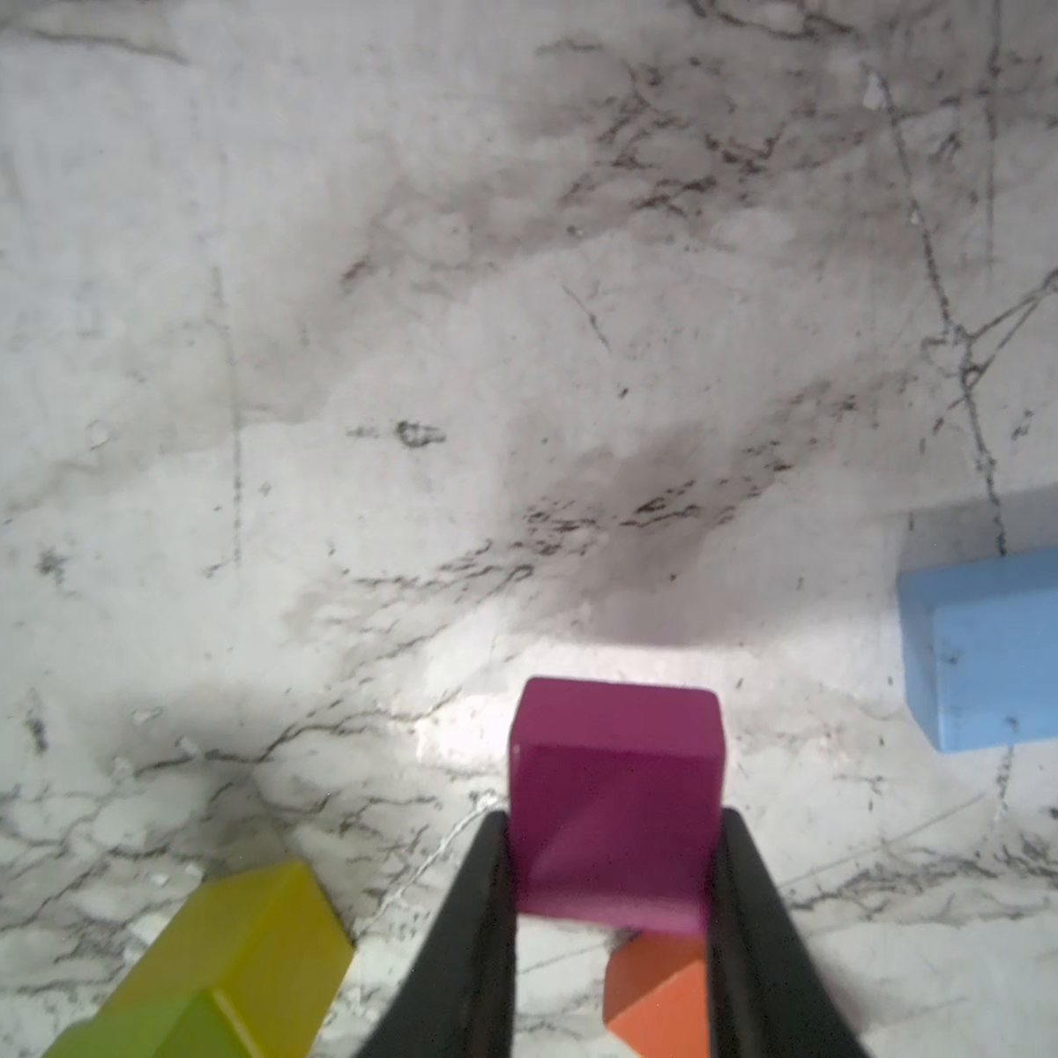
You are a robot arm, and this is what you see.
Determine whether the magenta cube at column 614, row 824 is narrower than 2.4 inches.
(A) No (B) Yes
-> (B) Yes
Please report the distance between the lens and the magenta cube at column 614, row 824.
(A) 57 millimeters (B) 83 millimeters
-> (B) 83 millimeters
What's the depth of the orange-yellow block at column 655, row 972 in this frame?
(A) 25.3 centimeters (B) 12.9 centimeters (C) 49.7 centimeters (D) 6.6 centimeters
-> (B) 12.9 centimeters
